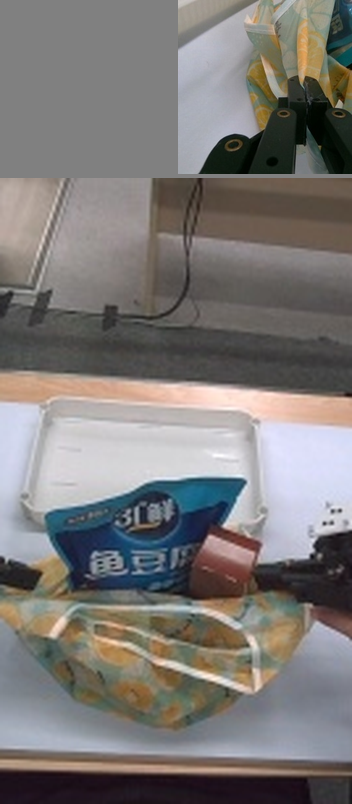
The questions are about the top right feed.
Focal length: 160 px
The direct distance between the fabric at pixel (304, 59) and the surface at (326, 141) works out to 5.6 centimetres.
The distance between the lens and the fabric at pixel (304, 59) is 10.6 centimetres.
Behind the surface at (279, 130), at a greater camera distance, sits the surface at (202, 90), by 10.0 centimetres.
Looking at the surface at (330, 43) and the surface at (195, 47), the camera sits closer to the surface at (330, 43).
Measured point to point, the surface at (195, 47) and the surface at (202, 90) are 4.9 centimetres apart.
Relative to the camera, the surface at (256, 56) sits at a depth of 18.8 centimetres.
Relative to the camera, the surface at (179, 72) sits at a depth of 16.3 centimetres.
